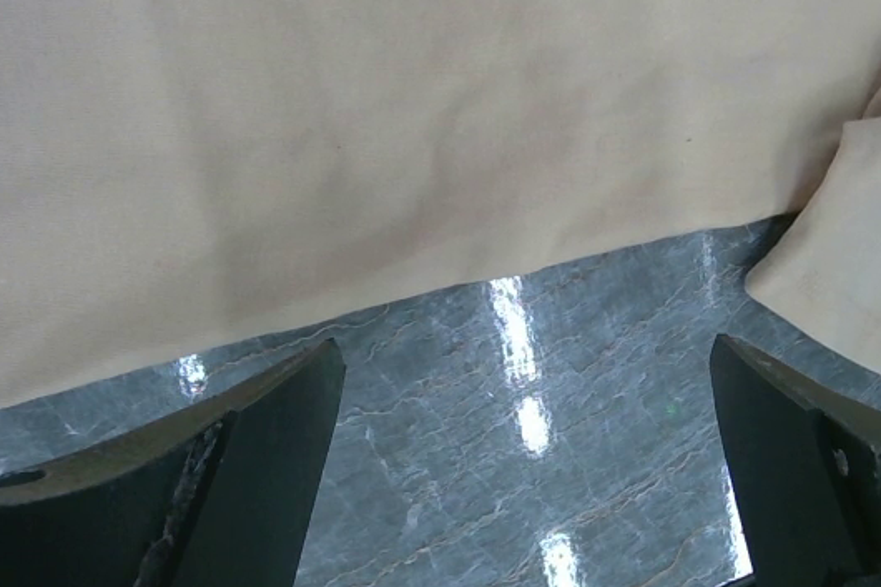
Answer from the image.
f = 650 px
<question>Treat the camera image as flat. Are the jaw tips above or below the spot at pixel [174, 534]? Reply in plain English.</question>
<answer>In the camera image, the jaw tips are above the spot at pixel [174, 534].</answer>
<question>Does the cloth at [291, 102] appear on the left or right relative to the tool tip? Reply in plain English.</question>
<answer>The side of the gripper that the cloth is on is the left.</answer>
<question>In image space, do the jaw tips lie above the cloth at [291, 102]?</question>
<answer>No.</answer>
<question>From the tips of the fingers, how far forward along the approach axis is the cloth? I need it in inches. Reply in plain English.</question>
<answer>The cloth lies ahead of the gripper tips, along the gripper axis, by 3.2 inches.</answer>
